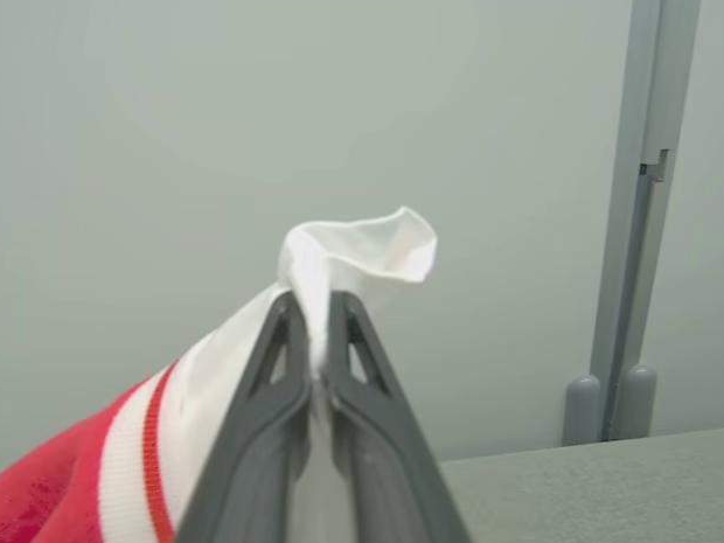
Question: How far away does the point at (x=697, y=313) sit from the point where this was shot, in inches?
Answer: 27 in

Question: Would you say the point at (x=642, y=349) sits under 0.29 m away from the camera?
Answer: nope

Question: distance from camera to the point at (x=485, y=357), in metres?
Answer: 0.66 m

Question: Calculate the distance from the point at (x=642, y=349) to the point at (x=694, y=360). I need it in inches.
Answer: 3 in

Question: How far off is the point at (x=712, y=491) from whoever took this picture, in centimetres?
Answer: 37 cm

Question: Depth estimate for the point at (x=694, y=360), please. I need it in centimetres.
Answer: 71 cm

